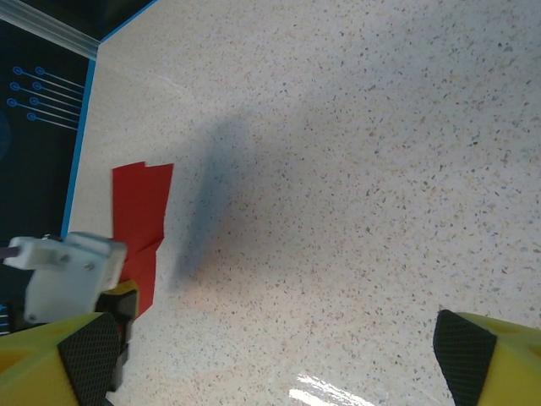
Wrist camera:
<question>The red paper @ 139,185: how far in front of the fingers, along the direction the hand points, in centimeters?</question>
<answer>25.7 centimeters</answer>
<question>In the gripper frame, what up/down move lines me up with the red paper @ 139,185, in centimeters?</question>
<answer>down 6.4 centimeters</answer>
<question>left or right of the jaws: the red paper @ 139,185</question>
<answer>left</answer>
